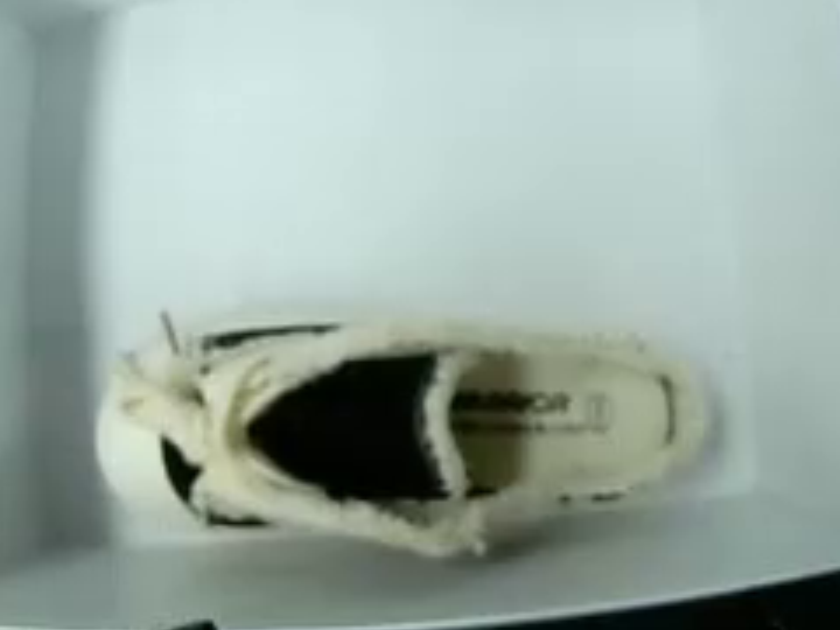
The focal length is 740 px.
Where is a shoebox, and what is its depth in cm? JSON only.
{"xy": [453, 43], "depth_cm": 33.9}
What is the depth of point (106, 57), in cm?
33.9
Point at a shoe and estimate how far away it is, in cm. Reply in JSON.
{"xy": [400, 432], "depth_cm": 27.7}
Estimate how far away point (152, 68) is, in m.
0.34
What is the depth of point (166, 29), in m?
0.34
